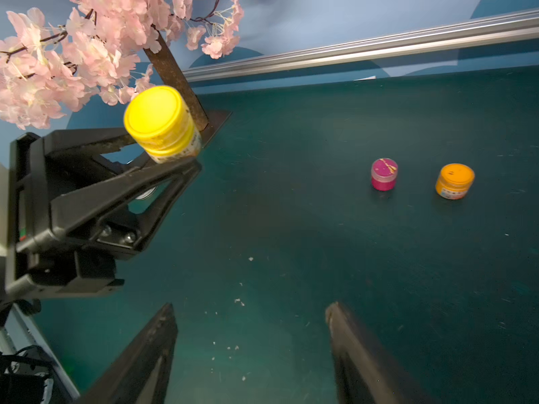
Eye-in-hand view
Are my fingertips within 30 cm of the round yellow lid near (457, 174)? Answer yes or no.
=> No
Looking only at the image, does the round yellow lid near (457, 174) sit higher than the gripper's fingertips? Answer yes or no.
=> Yes.
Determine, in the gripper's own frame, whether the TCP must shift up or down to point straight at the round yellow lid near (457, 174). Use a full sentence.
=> In the end effector's frame, the vertical direction toward the round yellow lid near (457, 174) is down.
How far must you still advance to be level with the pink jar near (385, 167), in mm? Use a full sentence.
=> The gripper's remaining advance to be level with the pink jar near (385, 167) is 261 mm.
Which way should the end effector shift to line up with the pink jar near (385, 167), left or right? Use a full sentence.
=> The lateral correction needed for the pink jar near (385, 167) is to the right.
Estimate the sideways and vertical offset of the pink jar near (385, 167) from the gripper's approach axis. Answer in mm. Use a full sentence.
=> To line the gripper up with the pink jar near (385, 167) in its own frame, it should move 206 mm to the right and 39 mm down.
